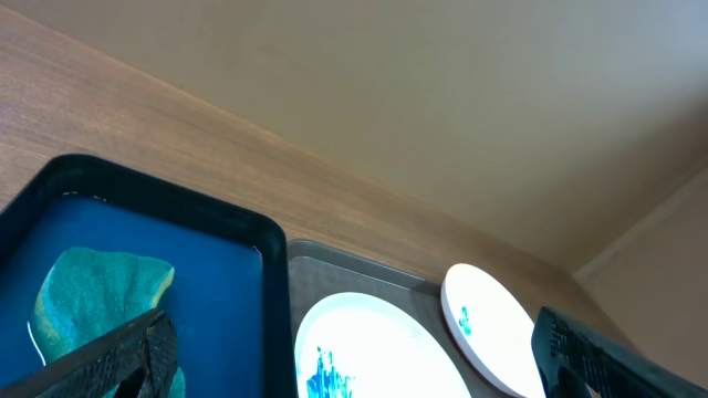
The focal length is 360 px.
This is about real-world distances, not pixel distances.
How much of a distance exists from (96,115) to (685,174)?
1.17 m

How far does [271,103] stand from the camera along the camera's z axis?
58.1cm

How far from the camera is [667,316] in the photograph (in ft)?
2.69

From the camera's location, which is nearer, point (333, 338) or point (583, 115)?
point (333, 338)

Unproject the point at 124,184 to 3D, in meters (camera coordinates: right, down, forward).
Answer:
(-0.189, -0.013, 0.293)

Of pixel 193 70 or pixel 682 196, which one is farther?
pixel 682 196

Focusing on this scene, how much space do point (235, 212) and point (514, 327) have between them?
42.0 centimetres

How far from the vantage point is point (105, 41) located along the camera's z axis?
1.602 ft

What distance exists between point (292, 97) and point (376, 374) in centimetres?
43.1

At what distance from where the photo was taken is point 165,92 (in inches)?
19.96

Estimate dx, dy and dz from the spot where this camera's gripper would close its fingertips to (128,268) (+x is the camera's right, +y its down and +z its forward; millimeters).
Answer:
(-148, 11, 140)

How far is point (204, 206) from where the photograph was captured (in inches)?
12.60

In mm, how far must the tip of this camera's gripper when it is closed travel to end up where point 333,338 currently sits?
249

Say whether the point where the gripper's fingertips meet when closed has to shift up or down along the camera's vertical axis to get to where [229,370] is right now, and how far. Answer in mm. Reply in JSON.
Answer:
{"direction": "down", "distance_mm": 86}

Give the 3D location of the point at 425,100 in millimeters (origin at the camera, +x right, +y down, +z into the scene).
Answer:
(123, -173, 622)

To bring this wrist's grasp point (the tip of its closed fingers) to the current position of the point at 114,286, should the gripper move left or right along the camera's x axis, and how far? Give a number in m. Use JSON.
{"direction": "left", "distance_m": 0.149}

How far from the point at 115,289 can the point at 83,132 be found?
0.22 m

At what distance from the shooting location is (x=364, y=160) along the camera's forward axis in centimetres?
67.7

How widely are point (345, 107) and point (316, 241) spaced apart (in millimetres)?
285

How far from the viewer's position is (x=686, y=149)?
80.3 centimetres

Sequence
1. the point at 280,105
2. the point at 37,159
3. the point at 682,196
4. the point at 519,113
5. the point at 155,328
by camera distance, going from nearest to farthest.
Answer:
the point at 155,328
the point at 37,159
the point at 280,105
the point at 519,113
the point at 682,196

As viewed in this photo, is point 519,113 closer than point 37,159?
No

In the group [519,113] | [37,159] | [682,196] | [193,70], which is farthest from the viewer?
[682,196]

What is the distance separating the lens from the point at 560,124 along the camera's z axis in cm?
70.1

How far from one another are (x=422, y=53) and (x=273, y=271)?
0.43m

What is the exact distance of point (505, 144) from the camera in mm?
709

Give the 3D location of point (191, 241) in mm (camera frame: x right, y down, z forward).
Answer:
(-144, 37, 318)
